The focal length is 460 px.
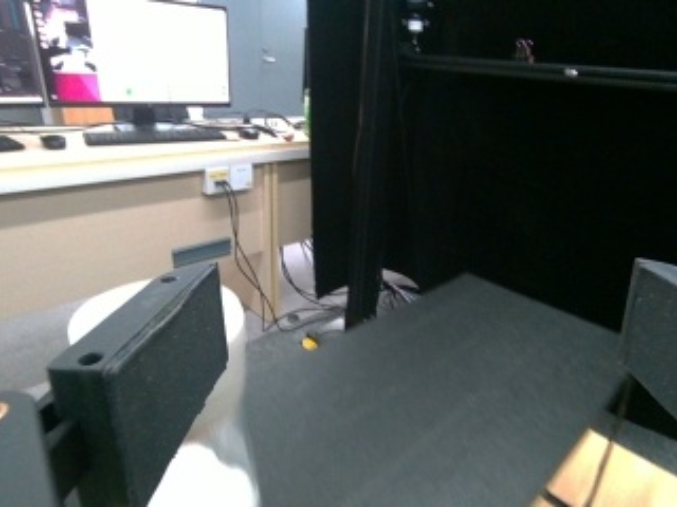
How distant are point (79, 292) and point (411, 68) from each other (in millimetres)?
1236

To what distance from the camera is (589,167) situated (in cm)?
111.2

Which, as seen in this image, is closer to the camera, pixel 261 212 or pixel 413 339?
pixel 413 339

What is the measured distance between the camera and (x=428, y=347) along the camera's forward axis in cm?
38.5

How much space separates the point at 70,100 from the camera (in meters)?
1.588

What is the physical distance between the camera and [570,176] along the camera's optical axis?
115.4cm

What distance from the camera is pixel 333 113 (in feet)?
4.849

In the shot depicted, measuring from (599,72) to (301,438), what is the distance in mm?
1048

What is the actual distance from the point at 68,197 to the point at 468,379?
1.335 m

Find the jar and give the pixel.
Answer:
(218,400)

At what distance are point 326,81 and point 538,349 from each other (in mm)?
1229

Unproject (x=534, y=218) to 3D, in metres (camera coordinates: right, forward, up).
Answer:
(0.552, 1.256, 0.098)

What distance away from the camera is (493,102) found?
128.4cm

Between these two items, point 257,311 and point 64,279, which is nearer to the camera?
point 64,279

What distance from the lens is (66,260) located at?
139.5cm

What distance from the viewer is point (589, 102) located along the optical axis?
1.081 meters

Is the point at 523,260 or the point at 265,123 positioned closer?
the point at 523,260

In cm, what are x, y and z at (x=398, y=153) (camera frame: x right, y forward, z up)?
(21.3, 159.4, 35.0)
